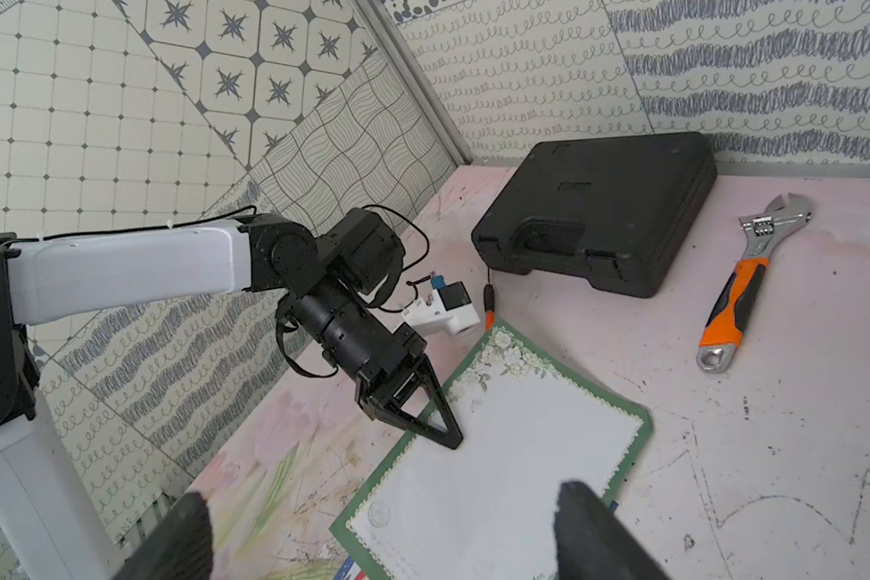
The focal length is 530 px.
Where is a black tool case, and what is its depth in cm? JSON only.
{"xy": [597, 208], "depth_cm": 58.5}
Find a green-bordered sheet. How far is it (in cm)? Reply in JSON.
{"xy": [444, 528], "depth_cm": 49.2}
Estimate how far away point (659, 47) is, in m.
0.597
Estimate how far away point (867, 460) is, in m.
0.354
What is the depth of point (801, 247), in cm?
48.7
